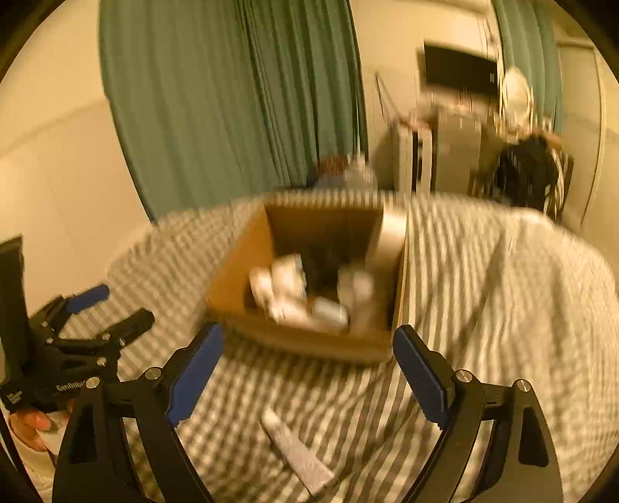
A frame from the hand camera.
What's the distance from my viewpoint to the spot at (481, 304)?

approximately 25.9 cm

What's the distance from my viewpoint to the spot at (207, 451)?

approximately 19.3 cm

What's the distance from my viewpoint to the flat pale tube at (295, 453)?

approximately 19.0 cm

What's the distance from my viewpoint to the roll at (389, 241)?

approximately 25.8 cm

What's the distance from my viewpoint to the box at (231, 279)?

approximately 30.4 cm

